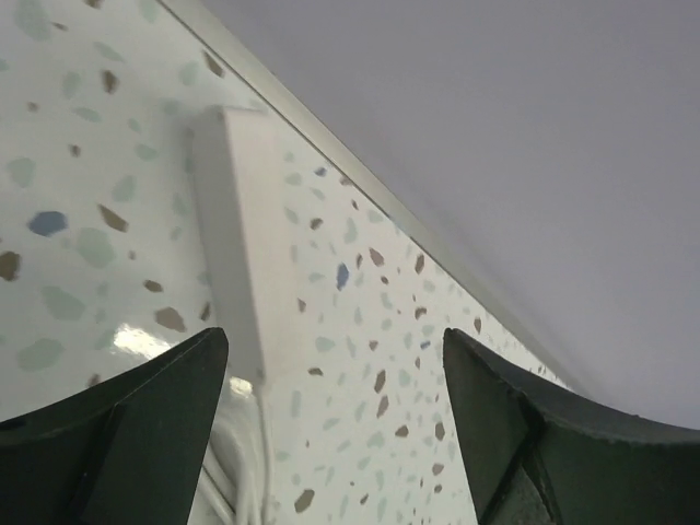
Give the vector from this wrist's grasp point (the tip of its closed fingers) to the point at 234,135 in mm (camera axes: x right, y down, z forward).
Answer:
(-59, -97, 87)

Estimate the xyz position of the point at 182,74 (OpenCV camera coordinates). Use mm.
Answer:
(-107, -117, 260)

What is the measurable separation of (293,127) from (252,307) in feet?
0.475

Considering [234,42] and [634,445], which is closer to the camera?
[634,445]

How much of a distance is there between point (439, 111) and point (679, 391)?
0.620 m

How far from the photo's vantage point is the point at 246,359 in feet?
0.876

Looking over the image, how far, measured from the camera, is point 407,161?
0.353 m

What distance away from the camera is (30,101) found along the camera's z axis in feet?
0.680

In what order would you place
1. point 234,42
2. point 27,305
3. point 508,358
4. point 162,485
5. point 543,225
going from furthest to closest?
point 508,358 > point 543,225 > point 234,42 > point 27,305 > point 162,485

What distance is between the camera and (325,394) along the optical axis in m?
0.334

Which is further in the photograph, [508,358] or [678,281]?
[508,358]

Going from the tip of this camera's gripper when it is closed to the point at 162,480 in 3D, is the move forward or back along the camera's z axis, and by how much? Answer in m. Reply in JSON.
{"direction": "back", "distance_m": 0.051}

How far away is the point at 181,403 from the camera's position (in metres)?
0.108

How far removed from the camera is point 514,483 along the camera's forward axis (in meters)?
0.084

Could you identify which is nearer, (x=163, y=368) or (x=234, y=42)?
(x=163, y=368)

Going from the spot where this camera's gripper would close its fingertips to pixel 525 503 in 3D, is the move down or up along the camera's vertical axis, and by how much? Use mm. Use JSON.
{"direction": "down", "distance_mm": 20}

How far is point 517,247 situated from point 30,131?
0.384m

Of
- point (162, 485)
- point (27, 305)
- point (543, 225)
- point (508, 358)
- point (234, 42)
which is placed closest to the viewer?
point (162, 485)

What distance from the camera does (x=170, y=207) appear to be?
253 millimetres

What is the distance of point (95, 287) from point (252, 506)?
0.178 metres

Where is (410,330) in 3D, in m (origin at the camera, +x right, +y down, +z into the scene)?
(0.051, 0.062, 0.407)

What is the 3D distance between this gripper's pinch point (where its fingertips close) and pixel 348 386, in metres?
0.216

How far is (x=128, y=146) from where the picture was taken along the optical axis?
9.37 inches

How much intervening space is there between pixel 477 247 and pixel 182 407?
381mm

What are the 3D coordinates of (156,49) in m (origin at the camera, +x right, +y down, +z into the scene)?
(-0.118, -0.128, 0.249)

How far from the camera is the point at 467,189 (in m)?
0.361

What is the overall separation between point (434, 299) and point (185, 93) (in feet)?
0.952
